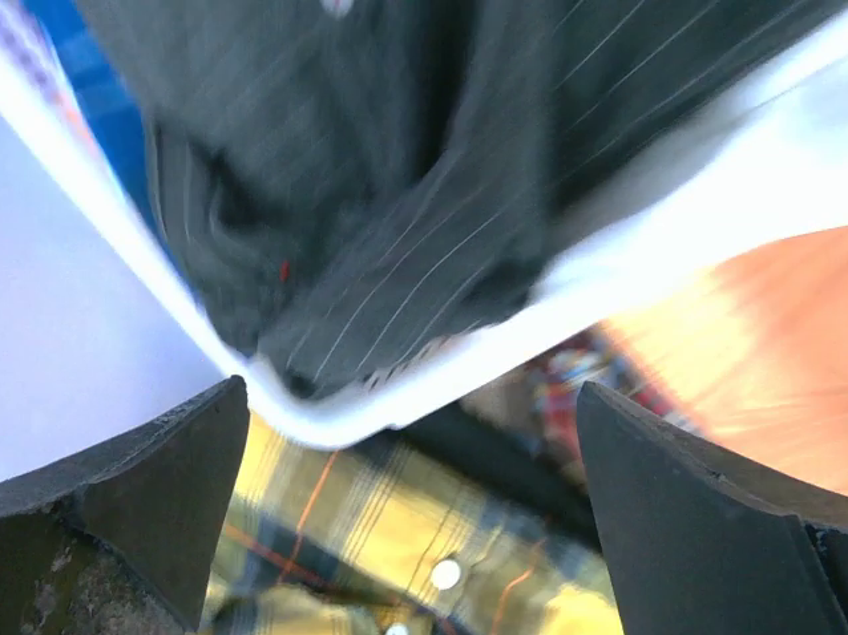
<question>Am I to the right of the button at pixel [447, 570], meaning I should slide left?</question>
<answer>No.</answer>
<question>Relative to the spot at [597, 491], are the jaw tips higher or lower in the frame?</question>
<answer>Higher.</answer>
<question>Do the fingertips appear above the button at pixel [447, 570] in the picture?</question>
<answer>Yes.</answer>
